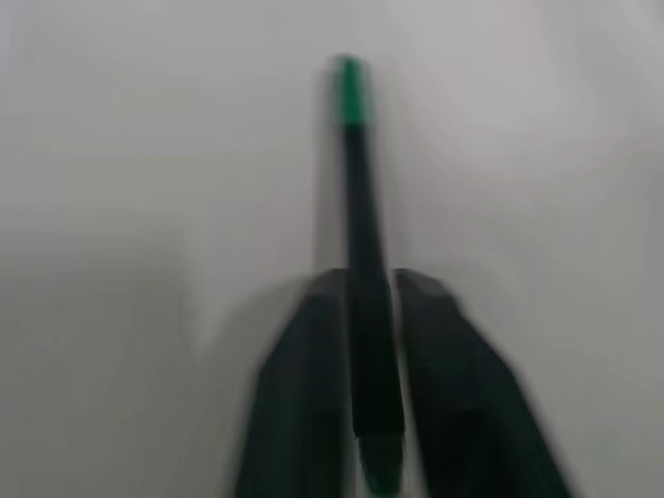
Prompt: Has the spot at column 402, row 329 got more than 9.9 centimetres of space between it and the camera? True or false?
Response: false

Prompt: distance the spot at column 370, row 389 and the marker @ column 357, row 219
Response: about 4.1 centimetres

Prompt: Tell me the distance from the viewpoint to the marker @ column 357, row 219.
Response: about 10.2 centimetres

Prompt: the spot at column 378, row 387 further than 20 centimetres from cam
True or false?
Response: false

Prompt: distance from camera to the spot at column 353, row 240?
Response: about 9.9 centimetres

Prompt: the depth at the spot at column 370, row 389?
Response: about 8.3 centimetres

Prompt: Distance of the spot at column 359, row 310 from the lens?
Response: about 9.0 centimetres

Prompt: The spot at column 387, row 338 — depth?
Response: about 8.8 centimetres

